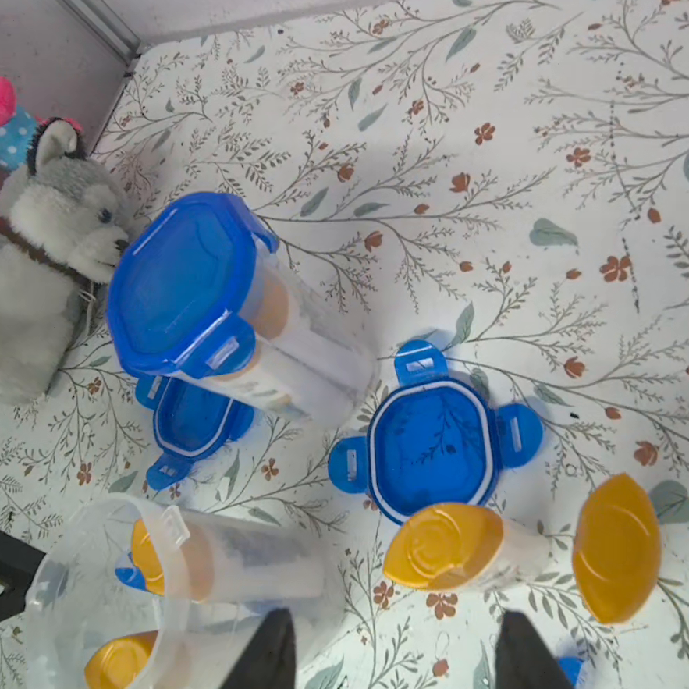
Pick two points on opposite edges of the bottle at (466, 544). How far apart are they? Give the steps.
Actual span: about 2.7 cm
Endpoints: (466, 505), (466, 587)
Apparent span = 587 - 505 = 82 px
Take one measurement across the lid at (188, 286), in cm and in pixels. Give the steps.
Actual span: about 8.3 cm
Endpoints: (170, 372), (210, 192)
Apparent span = sqrt((210 - 170)^2 + (372 - 192)^2) = 184 px
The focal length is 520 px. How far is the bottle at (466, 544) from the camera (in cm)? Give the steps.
Depth = focal length * actual span / apparent span = 520 * 2.7 / 82 = 17.1 cm
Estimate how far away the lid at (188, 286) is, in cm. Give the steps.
Depth = focal length * actual span / apparent span = 520 * 8.3 / 184 = 23.5 cm
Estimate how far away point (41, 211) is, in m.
0.456
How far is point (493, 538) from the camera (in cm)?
18.0
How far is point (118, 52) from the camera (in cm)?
72.4
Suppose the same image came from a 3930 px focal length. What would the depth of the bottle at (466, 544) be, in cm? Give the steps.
Depth = focal length * actual span / apparent span = 3930 * 2.7 / 82 = 129.4 cm
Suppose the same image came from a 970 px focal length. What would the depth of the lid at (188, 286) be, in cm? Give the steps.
Depth = focal length * actual span / apparent span = 970 * 8.3 / 184 = 43.8 cm
